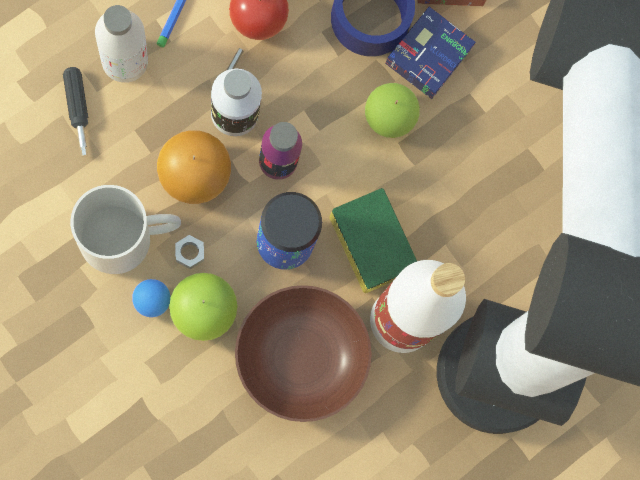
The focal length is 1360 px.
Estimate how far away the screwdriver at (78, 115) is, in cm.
158.7
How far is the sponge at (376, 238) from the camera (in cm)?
156.4
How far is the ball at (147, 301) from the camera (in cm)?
150.7
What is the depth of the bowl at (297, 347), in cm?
151.0
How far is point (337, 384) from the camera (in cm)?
153.4
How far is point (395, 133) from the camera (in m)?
1.566
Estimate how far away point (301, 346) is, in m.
1.546
